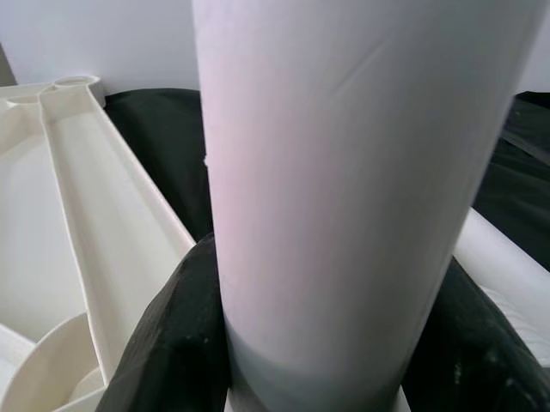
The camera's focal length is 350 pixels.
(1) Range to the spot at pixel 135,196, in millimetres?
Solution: Maybe 245 millimetres.
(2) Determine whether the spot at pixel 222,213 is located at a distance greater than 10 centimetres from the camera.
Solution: no
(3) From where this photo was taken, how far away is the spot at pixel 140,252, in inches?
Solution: Its depth is about 7.5 inches.
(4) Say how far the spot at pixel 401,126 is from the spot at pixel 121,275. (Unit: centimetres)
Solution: About 16.4 centimetres.
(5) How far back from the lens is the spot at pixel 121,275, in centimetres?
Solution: 17.2 centimetres or so.
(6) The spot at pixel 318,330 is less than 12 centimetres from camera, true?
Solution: yes
